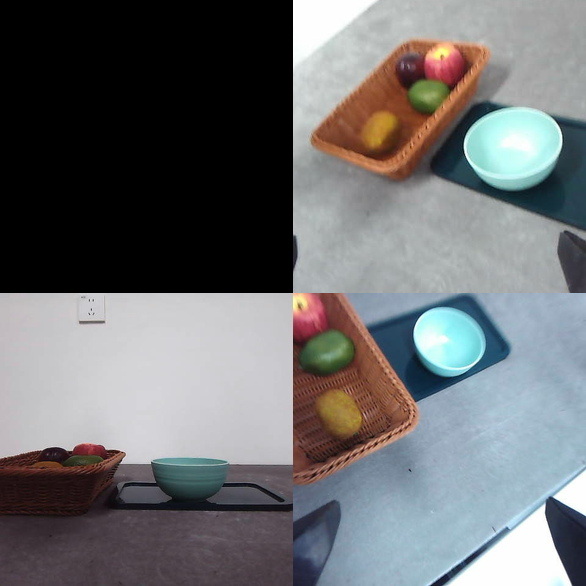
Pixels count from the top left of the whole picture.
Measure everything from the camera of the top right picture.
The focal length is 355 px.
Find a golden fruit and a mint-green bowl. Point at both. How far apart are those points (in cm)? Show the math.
Golden fruit: pixel (380, 131), depth ≈ 54.2 cm
Mint-green bowl: pixel (513, 147), depth ≈ 49.7 cm
Difference across the image ≈ 19.4 cm
Depth difference = 54.2 - 49.7 = 4.5 cm
Straight-line distance = √(difference across the image² + depth difference²) = √(19.4² + 4.5²) = 19.9 cm
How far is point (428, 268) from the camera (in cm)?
42.5
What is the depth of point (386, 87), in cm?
64.8
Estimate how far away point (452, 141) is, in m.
0.556
